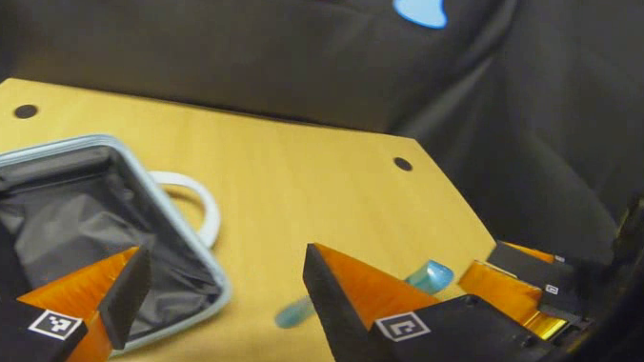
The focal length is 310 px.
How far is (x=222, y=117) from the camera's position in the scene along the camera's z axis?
0.592 m

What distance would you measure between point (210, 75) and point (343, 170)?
1.115 feet

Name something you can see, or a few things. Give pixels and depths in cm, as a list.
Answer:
- suitcase (30, 234): 22.8 cm

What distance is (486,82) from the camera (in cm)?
66.2

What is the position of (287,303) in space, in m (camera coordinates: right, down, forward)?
(-0.031, 0.173, 0.351)

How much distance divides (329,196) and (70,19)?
614 millimetres

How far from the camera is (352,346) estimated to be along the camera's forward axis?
0.088 meters

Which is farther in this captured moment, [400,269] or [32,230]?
[400,269]

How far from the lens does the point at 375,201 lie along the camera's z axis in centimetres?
57.8

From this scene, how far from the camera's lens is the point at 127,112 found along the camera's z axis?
1.584 feet

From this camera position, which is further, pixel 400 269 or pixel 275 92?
pixel 275 92

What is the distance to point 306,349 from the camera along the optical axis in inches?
12.32

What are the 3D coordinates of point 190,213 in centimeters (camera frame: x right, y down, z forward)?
(-17.4, 5.5, 38.4)

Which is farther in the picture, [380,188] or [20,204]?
[380,188]

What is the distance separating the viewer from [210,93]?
55.5cm

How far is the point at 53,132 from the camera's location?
0.367 m

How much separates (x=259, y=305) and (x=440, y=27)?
684 mm

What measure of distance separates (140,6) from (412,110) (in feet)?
2.073
